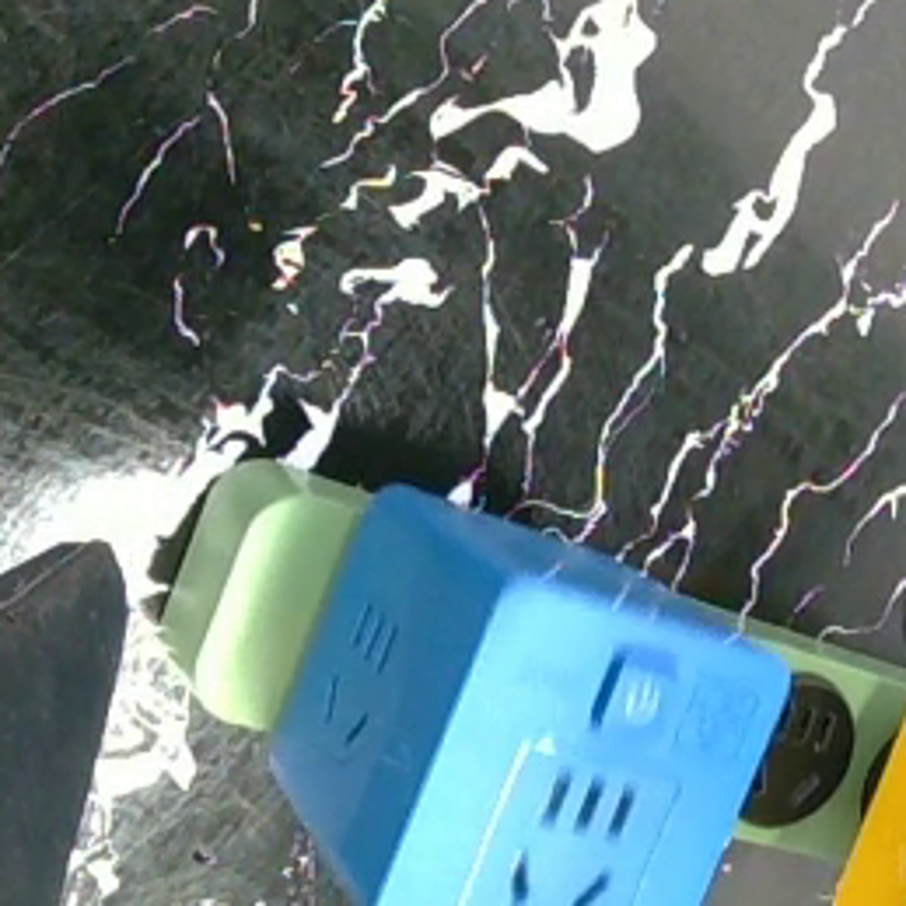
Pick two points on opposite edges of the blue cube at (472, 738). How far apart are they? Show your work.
Physical size ≈ 7.7 cm
Edges: (305, 671), (727, 842)
Size in pixels = √((727 - 305)² + (842 - 671)²) = 455 px
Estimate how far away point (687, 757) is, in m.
0.221
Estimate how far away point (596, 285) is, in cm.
30.4
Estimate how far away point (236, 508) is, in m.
0.254
